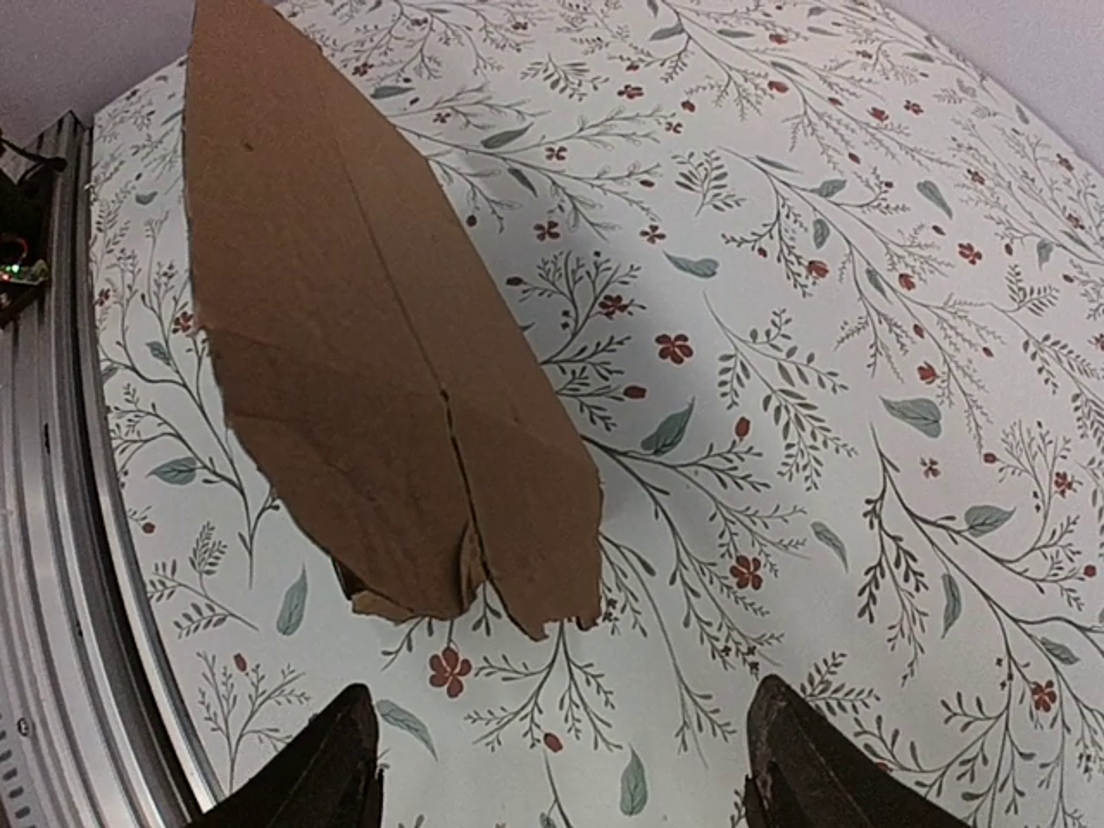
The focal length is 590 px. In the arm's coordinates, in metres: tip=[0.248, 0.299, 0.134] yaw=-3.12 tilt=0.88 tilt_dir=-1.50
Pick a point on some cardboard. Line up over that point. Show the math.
Cardboard: pixel (388, 397)
Spot straight below the gripper: (583, 691)
Gap right in the image ~ -0.024 m
Gap up in the image ~ 0.049 m
Image right, in the arm's axes = (cos(yaw), sin(yaw)) = (cos(-3.12), sin(-3.12)) = (-1.000, -0.022)
Image up, in the arm's axes = (-sin(yaw), cos(yaw)) = (0.022, -1.000)
Move = gap right * image right + gap up * image up = -0.024 * (-1.000, -0.022) + 0.049 * (0.022, -1.000) = (0.025, -0.048) m
Target = tip + move = (0.248, 0.299) + (0.025, -0.048) = (0.273, 0.251) m
Distance to move = sqrt(0.025**2 + (-0.048)**2) = 0.054 m
Lined up already (within 0.02 m)? 0.054 >= 0.02, so no
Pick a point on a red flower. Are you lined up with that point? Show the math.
Red flower: pixel (451, 668)
Spot straight below the gripper: (583, 691)
Gap right in the image ~ -0.051 m
Gap up in the image ~ 0.009 m
Image right, in the arm's axes = (cos(yaw), sin(yaw)) = (cos(-3.12), sin(-3.12)) = (-1.000, -0.022)
Image up, in the arm's axes = (-sin(yaw), cos(yaw)) = (0.022, -1.000)
Move = gap right * image right + gap up * image up = -0.051 * (-1.000, -0.022) + 0.009 * (0.022, -1.000) = (0.051, -0.008) m
Target = tip + move = (0.248, 0.299) + (0.051, -0.008) = (0.299, 0.291) m
Distance to move = sqrt(0.051**2 + (-0.008)**2) = 0.052 m
Lined up (within 0.02 m)? 0.052 >= 0.02, so no
